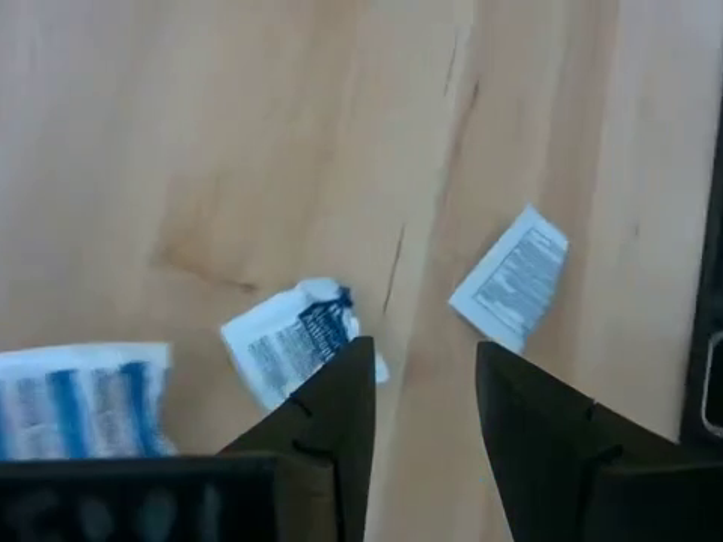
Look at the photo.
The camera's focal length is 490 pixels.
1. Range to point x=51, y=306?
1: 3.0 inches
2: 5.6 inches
2
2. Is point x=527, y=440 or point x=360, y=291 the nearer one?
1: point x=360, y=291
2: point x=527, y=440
2
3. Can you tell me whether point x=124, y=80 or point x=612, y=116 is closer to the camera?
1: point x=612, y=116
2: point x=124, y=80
2
